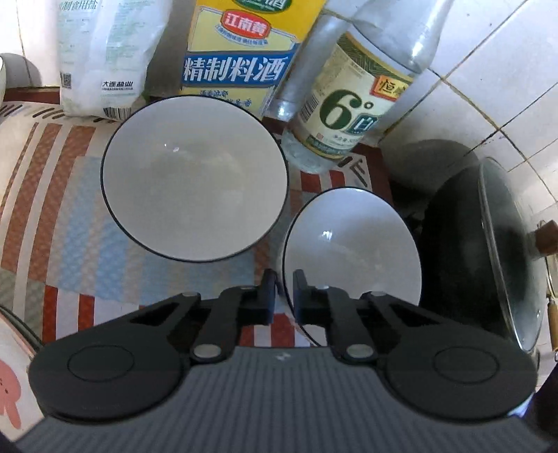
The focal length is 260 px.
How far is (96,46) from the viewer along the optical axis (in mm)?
130

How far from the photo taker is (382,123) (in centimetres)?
28.5

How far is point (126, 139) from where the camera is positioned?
5.46 inches

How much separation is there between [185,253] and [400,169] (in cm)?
34.1

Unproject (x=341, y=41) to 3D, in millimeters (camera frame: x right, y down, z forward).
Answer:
(43, -122, 150)

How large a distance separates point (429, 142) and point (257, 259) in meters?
0.282

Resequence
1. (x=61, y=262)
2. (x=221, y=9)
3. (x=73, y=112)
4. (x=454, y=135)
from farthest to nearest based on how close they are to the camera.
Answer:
(x=454, y=135) → (x=73, y=112) → (x=61, y=262) → (x=221, y=9)

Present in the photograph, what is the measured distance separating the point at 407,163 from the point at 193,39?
1.086 ft

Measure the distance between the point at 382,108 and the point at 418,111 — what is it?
128 mm

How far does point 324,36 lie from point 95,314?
27.6 cm

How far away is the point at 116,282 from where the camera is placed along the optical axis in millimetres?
150

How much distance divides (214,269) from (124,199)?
8.2cm

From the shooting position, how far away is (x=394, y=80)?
0.491 feet

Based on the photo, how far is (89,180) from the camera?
167 millimetres

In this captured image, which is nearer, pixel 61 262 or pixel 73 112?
pixel 61 262

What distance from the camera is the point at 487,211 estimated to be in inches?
6.96

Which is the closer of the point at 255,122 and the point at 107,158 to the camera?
the point at 107,158

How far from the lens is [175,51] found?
0.587 feet

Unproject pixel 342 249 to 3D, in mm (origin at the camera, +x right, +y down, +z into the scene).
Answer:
(46, 26, 188)

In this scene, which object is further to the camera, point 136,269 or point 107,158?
point 136,269

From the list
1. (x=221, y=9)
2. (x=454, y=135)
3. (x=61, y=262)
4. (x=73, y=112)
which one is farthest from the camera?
(x=454, y=135)

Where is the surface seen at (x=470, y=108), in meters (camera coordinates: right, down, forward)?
(0.238, -0.133, 0.243)

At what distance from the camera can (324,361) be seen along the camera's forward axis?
56 mm
